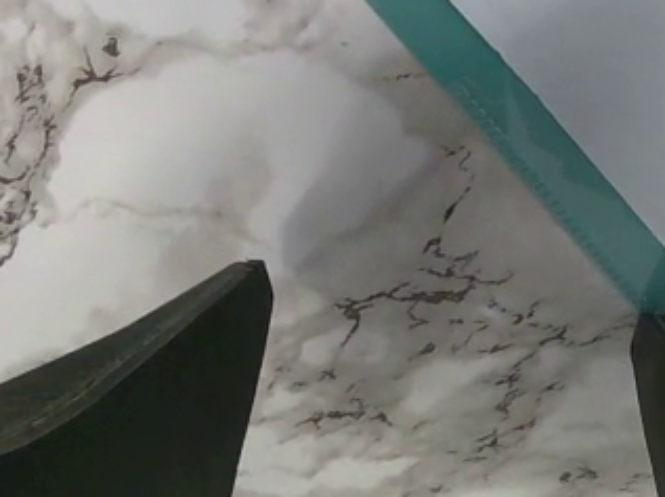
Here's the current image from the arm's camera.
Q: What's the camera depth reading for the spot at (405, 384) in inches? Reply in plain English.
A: Roughly 6.8 in from the viewpoint.
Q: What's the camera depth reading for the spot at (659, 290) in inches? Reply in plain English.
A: Roughly 5.4 in from the viewpoint.
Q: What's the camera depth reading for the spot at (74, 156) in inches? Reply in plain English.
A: Roughly 6.8 in from the viewpoint.
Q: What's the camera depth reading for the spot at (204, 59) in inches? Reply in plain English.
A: Roughly 5.9 in from the viewpoint.
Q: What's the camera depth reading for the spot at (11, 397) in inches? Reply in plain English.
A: Roughly 4.0 in from the viewpoint.
